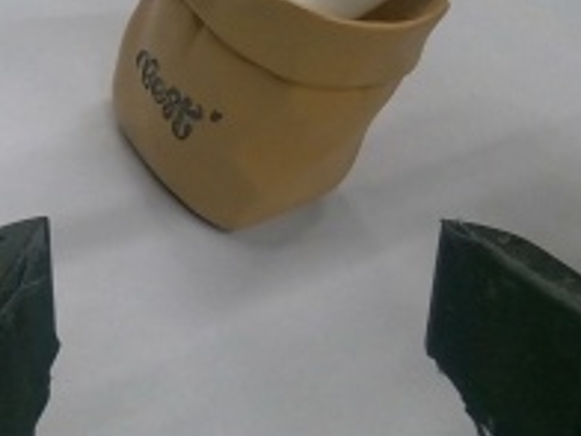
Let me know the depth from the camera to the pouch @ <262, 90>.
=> Approximately 168mm.
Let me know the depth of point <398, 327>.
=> Approximately 205mm.
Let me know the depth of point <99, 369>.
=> Approximately 155mm.
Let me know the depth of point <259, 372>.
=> Approximately 174mm.
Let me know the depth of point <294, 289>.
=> Approximately 200mm.
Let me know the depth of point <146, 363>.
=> Approximately 162mm.
